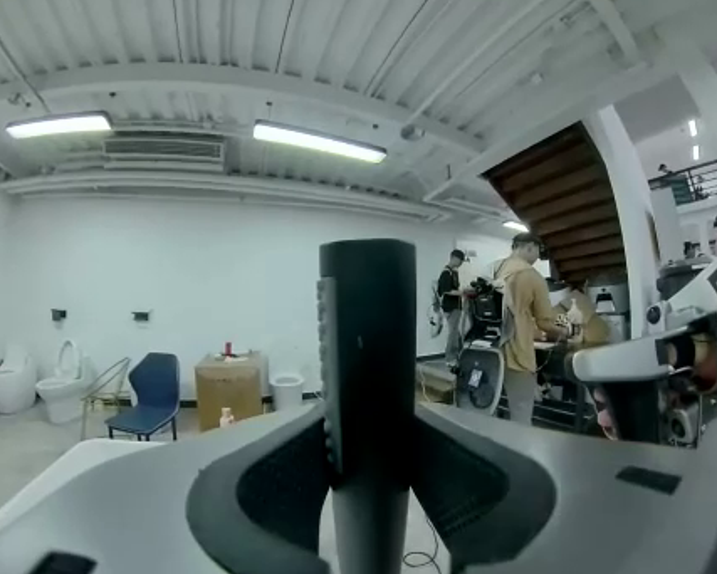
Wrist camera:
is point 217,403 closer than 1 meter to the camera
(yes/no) No.
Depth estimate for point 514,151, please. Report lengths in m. 2.11
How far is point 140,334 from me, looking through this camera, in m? 2.28
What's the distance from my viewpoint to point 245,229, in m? 2.87
